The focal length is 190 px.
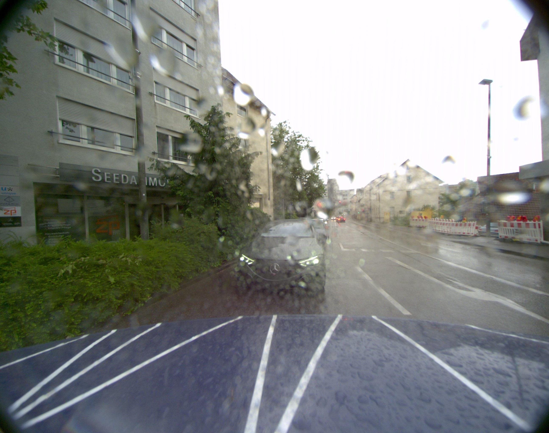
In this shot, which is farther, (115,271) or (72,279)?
(115,271)

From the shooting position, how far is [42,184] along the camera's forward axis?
621 centimetres

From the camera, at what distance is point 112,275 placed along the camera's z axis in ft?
10.1

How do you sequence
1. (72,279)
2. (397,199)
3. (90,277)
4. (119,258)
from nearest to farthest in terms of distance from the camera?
(72,279) < (90,277) < (119,258) < (397,199)

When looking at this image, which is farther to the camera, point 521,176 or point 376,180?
point 376,180

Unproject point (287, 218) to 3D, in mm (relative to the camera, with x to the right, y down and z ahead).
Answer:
(1293, 16, 20935)

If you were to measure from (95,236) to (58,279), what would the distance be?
8.73 metres

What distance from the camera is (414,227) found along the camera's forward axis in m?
22.6

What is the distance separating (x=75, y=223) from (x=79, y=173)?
3370 mm

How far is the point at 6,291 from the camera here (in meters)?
2.23

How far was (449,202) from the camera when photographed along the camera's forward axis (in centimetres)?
7122

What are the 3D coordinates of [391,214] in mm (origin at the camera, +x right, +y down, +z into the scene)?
(22006, -814, 36759)

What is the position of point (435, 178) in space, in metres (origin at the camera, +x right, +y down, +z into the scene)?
(28.65, -7.19, 34.54)

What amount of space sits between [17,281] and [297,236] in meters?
5.38

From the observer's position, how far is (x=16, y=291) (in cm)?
226

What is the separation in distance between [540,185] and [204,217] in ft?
49.9

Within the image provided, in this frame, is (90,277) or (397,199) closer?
(90,277)

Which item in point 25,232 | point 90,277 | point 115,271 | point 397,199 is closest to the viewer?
point 90,277

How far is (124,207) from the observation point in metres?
10.0

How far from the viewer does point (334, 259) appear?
7641mm

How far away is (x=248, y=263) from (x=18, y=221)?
748 centimetres

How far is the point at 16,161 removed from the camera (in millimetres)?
5832

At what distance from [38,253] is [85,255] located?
0.77 m
